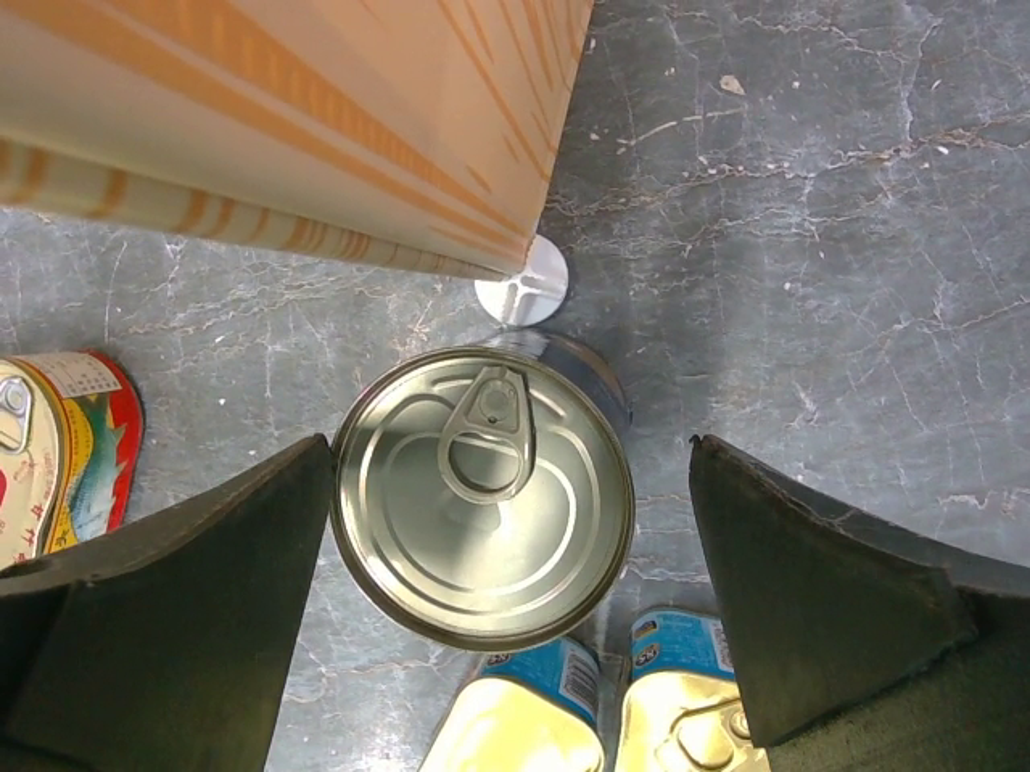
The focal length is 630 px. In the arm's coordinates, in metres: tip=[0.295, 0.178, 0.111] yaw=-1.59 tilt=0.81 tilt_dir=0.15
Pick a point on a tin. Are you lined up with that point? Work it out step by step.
Tin: pixel (485, 502)
Going straight down, the gripper lands at: (506, 458)
Error right in the image ≈ -0.003 m
Error up in the image ≈ -0.009 m
Image right, in the arm's axes = (cos(yaw), sin(yaw)) = (cos(-1.59), sin(-1.59)) = (-0.019, -1.000)
Image up, in the arm's axes = (-sin(yaw), cos(yaw)) = (1.000, -0.019)
Move = error right × image right + error up × image up = -0.003 × (-0.019, -1.000) + (-0.009) × (1.000, -0.019) = (-0.009, 0.003) m
Target = tip + move = (0.295, 0.178) + (-0.009, 0.003) = (0.286, 0.181) m
Length of the move = √((-0.009)² + 0.003²) = 0.009 m
Lined up (within 0.02 m)? 0.009 < 0.02, so yes
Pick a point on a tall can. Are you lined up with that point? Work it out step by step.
Tall can: pixel (523, 716)
Going straight down, the gripper lands at: (506, 458)
Error right in the image ≈ -0.004 m
Error up in the image ≈ -0.102 m
Image right, in the arm's axes = (cos(yaw), sin(yaw)) = (cos(-1.59), sin(-1.59)) = (-0.019, -1.000)
Image up, in the arm's axes = (-sin(yaw), cos(yaw)) = (1.000, -0.019)
Move = error right × image right + error up × image up = -0.004 × (-0.019, -1.000) + (-0.102) × (1.000, -0.019) = (-0.102, 0.006) m
Target = tip + move = (0.295, 0.178) + (-0.102, 0.006) = (0.193, 0.184) m
Length of the move = √((-0.102)² + 0.006²) = 0.102 m
Lined up (within 0.02 m)? 0.102 ≥ 0.02, so no
